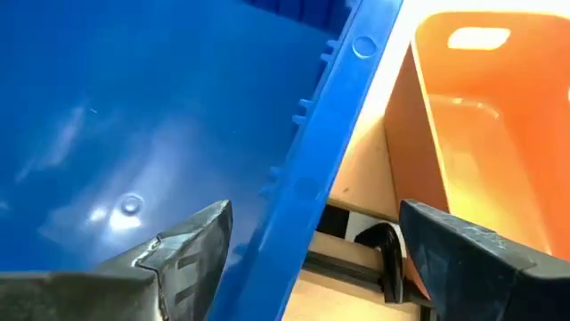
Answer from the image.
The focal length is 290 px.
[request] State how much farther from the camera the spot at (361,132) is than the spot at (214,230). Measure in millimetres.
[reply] Subtracting the depth of the spot at (214,230) from that of the spot at (361,132) gives 257 millimetres.
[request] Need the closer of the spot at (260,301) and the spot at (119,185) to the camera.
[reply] For the spot at (260,301) versus the spot at (119,185), closer to the camera is the spot at (260,301).
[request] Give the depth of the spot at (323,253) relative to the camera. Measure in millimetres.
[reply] The spot at (323,253) has a depth from the camera of 306 millimetres.
